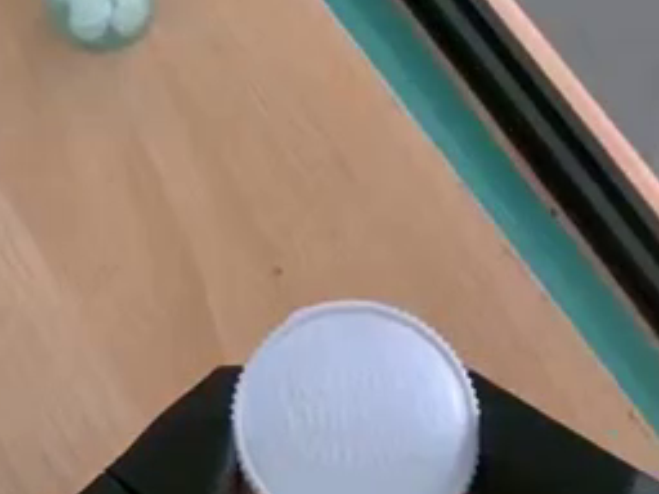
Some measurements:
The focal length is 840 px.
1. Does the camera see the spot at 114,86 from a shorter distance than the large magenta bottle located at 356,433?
no
